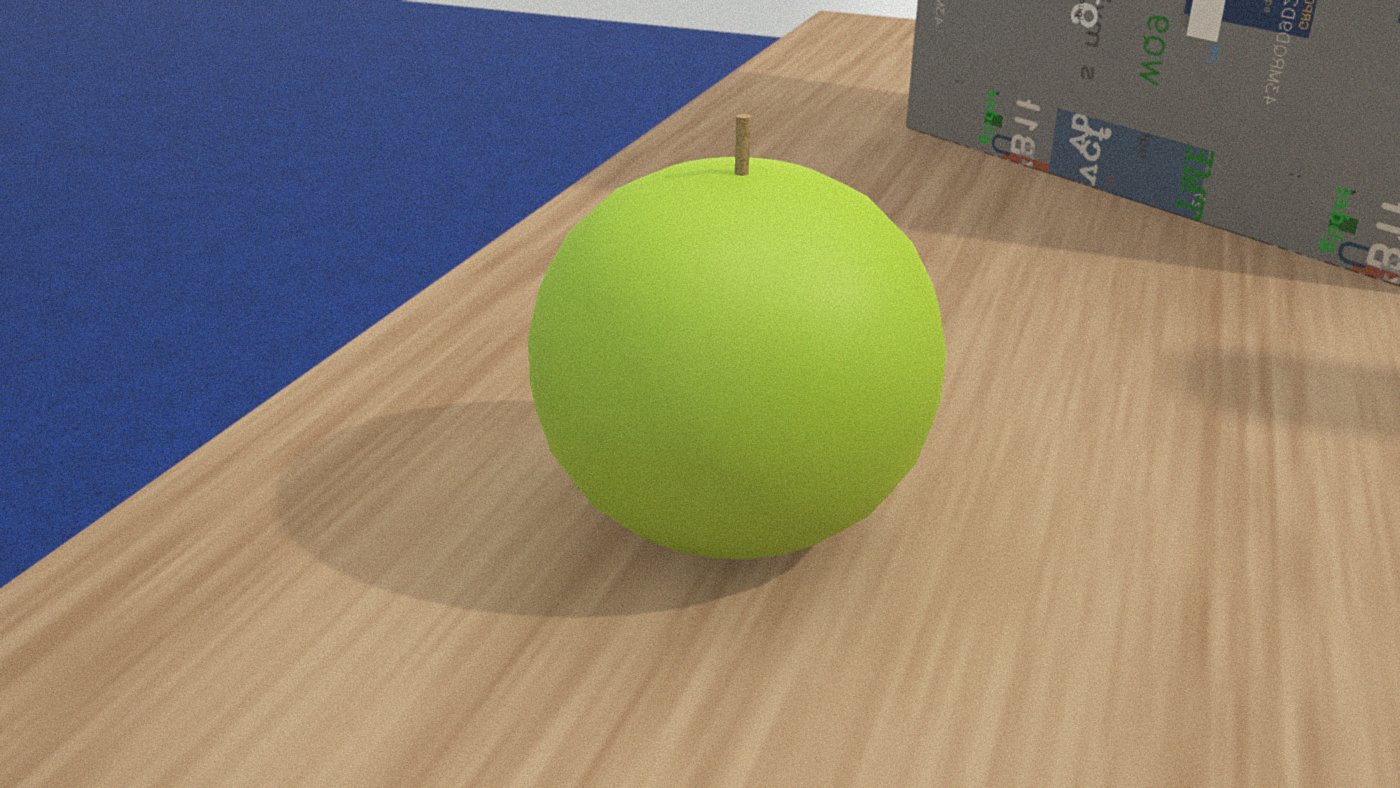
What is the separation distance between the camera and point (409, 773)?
198mm

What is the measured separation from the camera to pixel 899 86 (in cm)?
55.9

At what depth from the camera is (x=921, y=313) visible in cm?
22.4

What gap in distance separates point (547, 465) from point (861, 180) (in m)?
0.21

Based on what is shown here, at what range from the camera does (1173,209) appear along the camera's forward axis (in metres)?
0.42

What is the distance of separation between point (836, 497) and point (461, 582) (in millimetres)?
72

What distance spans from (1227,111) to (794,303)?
9.76 inches

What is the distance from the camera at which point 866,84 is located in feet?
1.84

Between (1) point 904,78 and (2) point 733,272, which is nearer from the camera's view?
(2) point 733,272

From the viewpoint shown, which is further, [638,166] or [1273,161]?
[638,166]

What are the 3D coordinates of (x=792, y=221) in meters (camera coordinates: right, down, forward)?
(0.015, -0.028, 0.217)

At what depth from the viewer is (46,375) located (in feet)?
7.61

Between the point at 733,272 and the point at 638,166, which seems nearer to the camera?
the point at 733,272

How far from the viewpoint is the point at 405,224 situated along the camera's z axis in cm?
301.0

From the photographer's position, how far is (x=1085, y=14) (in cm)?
42.7

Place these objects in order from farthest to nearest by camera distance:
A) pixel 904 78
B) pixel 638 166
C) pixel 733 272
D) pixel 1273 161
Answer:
pixel 904 78, pixel 638 166, pixel 1273 161, pixel 733 272

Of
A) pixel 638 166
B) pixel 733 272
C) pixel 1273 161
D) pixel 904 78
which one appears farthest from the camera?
pixel 904 78

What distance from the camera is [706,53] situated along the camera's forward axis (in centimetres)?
451.6

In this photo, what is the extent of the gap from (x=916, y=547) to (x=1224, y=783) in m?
0.07

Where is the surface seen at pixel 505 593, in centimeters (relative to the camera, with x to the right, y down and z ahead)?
(-3.5, 3.6, 23.8)

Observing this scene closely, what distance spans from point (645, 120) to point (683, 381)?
3665 millimetres

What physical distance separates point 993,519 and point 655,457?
8.3 centimetres

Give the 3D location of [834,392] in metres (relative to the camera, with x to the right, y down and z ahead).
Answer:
(0.022, 0.000, 0.211)
